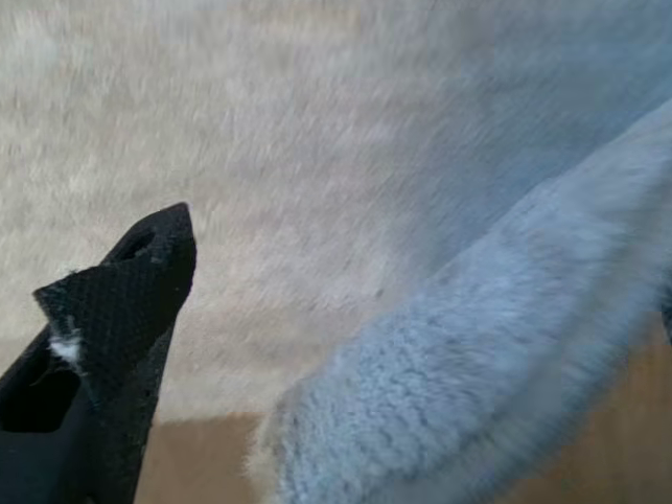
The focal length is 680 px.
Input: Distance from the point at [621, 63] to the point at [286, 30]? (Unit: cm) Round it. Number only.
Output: 15
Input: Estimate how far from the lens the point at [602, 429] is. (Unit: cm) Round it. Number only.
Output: 50
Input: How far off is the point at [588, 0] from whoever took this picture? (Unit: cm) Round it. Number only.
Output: 28
